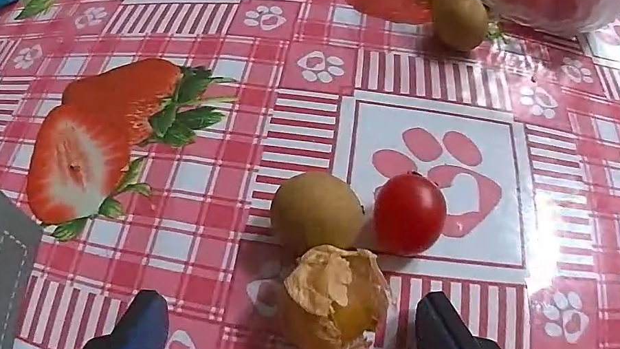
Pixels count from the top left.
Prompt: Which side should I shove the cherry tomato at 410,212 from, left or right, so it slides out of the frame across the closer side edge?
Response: left

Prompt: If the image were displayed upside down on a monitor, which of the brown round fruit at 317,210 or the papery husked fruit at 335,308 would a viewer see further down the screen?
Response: the brown round fruit

